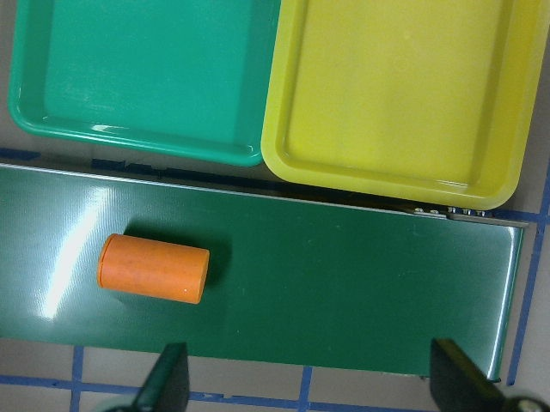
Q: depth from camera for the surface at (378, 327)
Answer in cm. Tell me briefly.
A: The distance between the lens and the surface at (378, 327) is 36.6 cm.
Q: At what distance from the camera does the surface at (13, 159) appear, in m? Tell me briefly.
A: Relative to the camera, the surface at (13, 159) sits at a depth of 0.395 m.
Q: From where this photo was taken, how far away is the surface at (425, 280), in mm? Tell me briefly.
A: The distance between the lens and the surface at (425, 280) is 364 mm.
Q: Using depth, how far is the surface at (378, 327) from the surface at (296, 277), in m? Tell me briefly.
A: From the surface at (378, 327) to the surface at (296, 277) it is 0.090 m.
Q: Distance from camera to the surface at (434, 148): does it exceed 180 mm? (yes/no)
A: Yes.
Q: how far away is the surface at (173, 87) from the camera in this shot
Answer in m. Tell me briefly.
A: The surface at (173, 87) is at a depth of 0.396 m.
